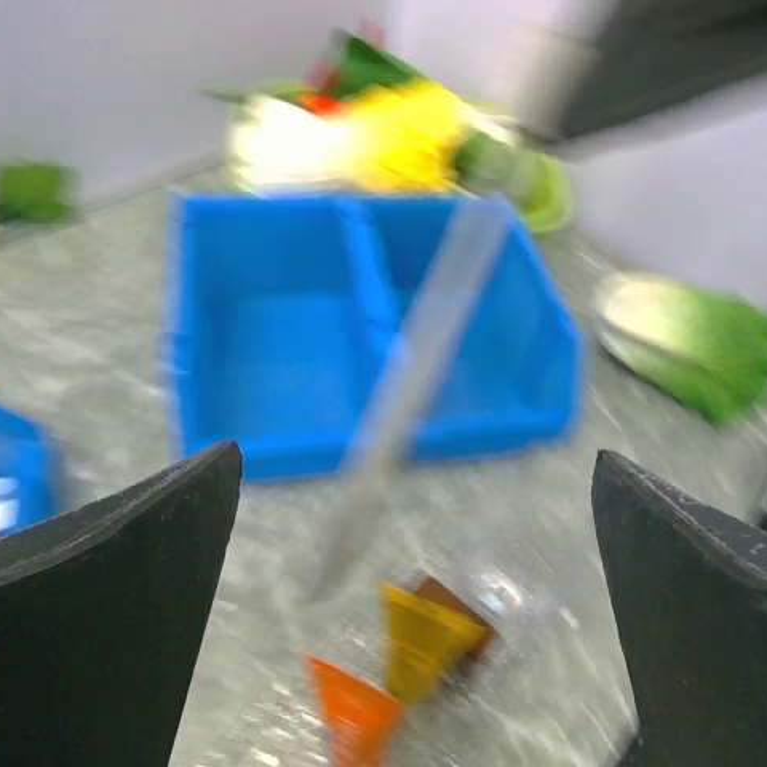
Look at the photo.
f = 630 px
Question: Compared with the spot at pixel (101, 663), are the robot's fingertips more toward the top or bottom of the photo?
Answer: Top.

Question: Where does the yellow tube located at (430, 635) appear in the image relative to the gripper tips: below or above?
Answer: Below.

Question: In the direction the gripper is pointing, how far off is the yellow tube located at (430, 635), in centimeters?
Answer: 1.5 cm.

